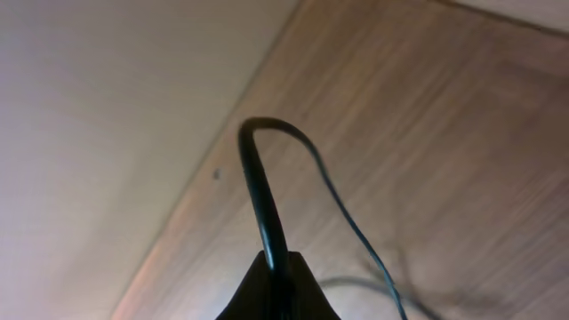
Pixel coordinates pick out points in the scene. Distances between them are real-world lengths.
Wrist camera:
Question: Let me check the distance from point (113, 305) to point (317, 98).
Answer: 61.5 centimeters.

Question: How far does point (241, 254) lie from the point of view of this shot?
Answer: 42.8 centimeters.

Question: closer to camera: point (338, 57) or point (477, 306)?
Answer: Point (477, 306).

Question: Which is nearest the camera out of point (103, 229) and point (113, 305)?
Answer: Point (103, 229).

